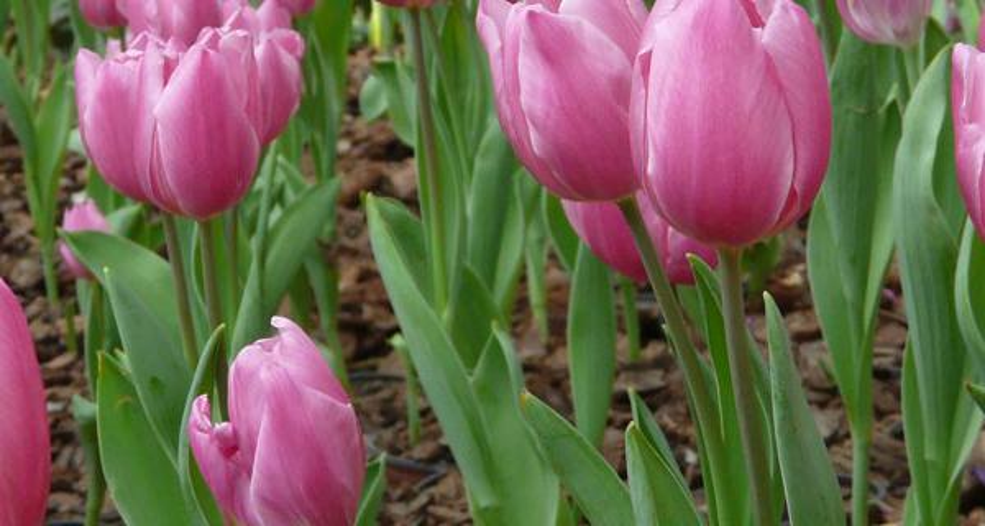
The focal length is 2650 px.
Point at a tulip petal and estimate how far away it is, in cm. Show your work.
Position in the image: (577, 106)
Opposite edges: (545, 10), (608, 199)
Apparent size = √((608 - 545)² + (199 - 10)²) = 199 px
True size ≈ 5.0 cm
Depth = focal length · true size / apparent size = 2650 · 5.0 / 199 = 66.6 cm
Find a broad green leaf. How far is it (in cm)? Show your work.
Position in the image: (435, 360)
Opposite edges: (370, 196), (491, 505)
Apparent size = √((491 - 370)² + (505 - 196)²) = 332 px
True size ≈ 10.9 cm
Depth = focal length · true size / apparent size = 2650 · 10.9 / 332 = 87.0 cm
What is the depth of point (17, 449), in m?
0.639
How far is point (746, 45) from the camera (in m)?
0.639
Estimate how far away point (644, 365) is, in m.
1.296
